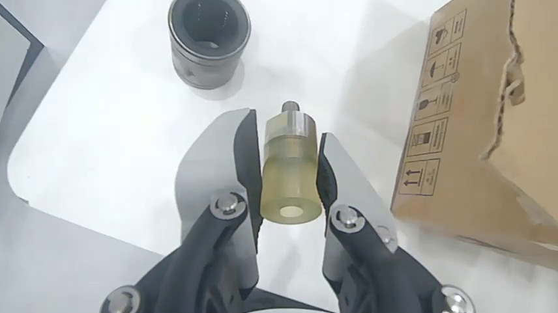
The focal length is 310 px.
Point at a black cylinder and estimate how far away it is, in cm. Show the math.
Position in the image: (209, 25)
Edge pixels: (170, 37), (248, 37)
Size in pixels = 248 - 170 = 78 px
Physical size ≈ 4.8 cm
Distance = focal length · physical size / size in pixels = 310 · 4.8 / 78 = 19.1 cm
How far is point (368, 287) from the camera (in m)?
0.076
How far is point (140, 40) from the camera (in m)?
0.247
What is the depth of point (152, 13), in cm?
25.2
